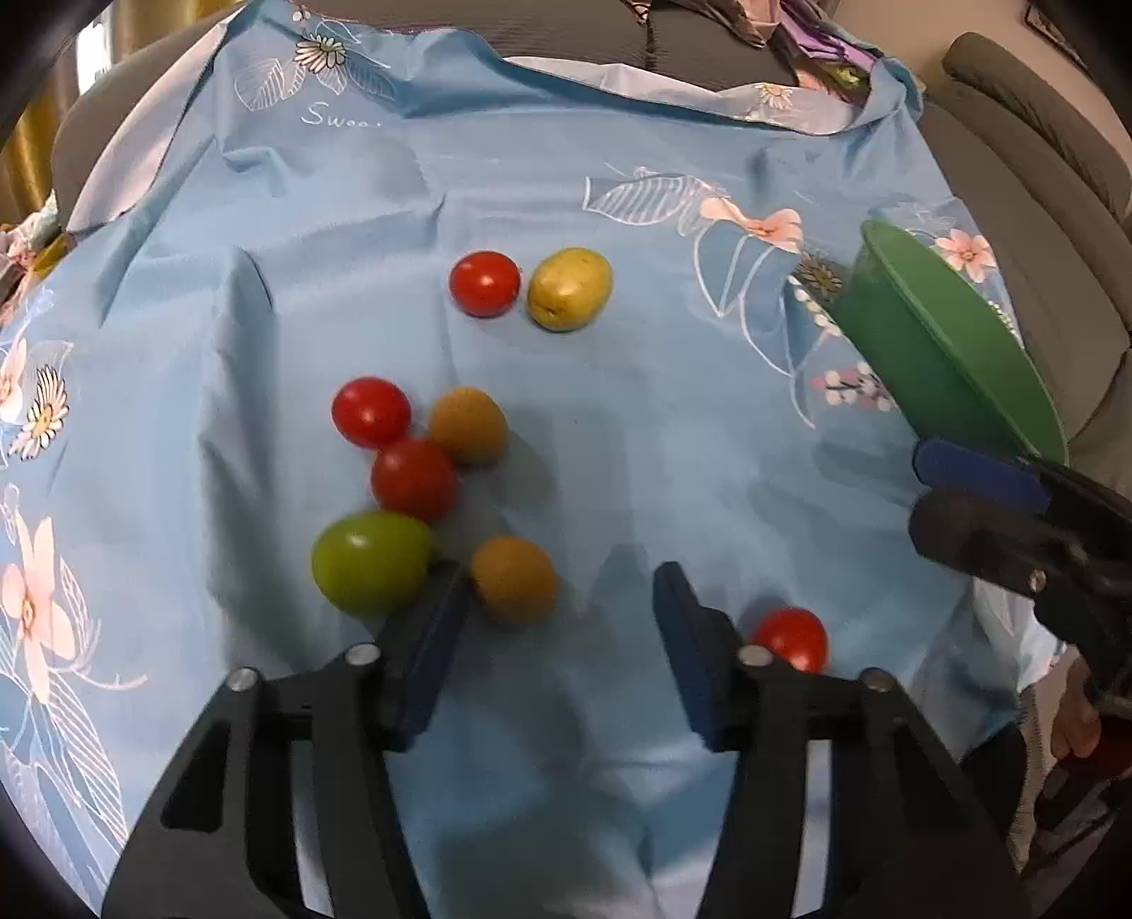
**Question:** If you measured from the camera, would the green fruit at pixel (372, 563) or the yellow-green fruit at pixel (570, 288) be closer?
[A] the green fruit [B] the yellow-green fruit
**Answer:** [A] the green fruit

**Question:** Does a 0.01 m opening suffice to grasp the orange-brown fruit at pixel (513, 578) across its width?
[A] No [B] Yes
**Answer:** [A] No

**Question:** The lone red tomato and the blue flowered cloth: which one is nearer to the camera?
[A] the blue flowered cloth [B] the lone red tomato
**Answer:** [B] the lone red tomato

**Question:** Can you tell how far the orange-brown fruit at pixel (513, 578) is from the camera?
[A] 0.074 m [B] 0.181 m [C] 0.116 m [D] 0.048 m
**Answer:** [C] 0.116 m

